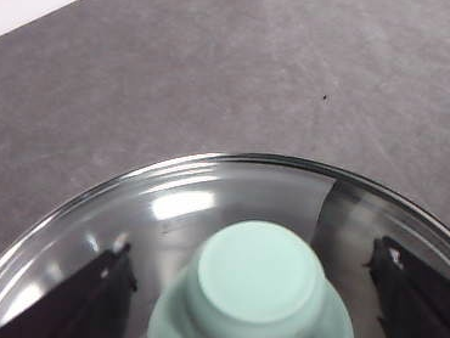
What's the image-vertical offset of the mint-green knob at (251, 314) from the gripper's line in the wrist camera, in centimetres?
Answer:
0.5 down
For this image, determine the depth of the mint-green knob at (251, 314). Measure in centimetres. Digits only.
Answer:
11.4
